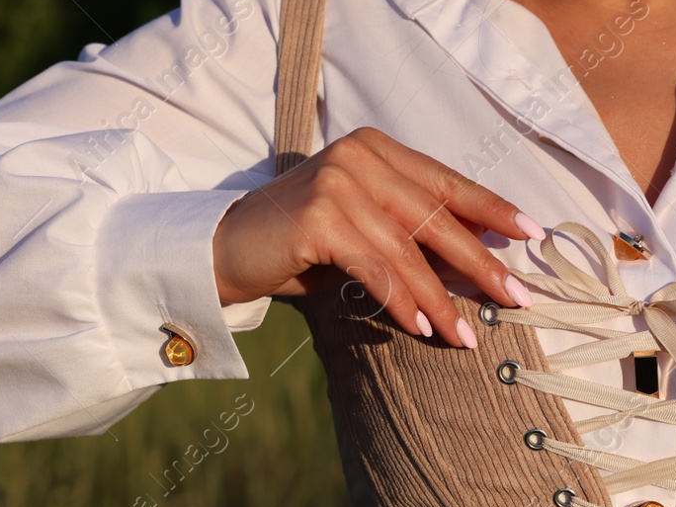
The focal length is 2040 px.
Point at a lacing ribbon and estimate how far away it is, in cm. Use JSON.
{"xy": [665, 473], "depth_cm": 100.7}
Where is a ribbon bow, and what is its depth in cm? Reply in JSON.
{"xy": [668, 339], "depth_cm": 98.3}
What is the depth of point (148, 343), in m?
0.999
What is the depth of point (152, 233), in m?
0.981
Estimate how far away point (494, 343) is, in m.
0.991
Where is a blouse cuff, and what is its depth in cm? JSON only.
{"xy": [167, 285], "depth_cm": 97.8}
